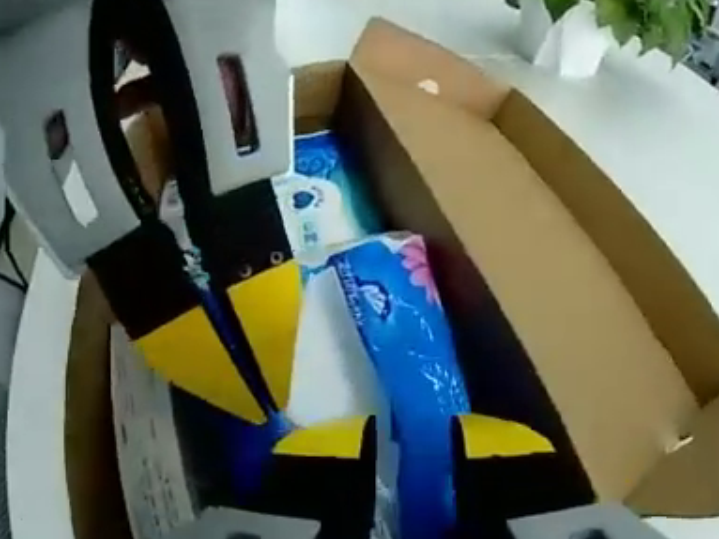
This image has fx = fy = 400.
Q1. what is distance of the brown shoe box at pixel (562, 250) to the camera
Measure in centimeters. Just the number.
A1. 19.7

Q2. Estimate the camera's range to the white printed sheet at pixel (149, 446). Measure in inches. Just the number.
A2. 4.6

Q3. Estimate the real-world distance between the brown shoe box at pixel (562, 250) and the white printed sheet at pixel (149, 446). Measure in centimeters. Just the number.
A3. 21.7

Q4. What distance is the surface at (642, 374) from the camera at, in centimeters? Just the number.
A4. 14.6

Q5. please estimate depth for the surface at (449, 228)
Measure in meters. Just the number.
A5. 0.151

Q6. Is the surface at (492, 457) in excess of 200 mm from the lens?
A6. No

